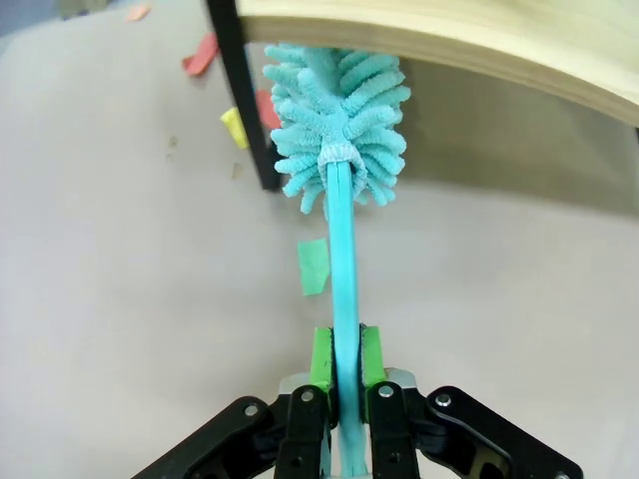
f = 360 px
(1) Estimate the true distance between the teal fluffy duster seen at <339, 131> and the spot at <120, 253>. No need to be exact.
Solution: 20 cm
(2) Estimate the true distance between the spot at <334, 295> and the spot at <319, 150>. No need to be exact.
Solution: 6 cm
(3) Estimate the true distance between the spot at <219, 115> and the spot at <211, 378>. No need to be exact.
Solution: 20 cm
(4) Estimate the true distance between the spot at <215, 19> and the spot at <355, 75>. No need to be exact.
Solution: 6 cm
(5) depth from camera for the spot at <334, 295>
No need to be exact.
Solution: 13 cm
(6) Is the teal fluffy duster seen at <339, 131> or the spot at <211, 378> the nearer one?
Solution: the teal fluffy duster seen at <339, 131>
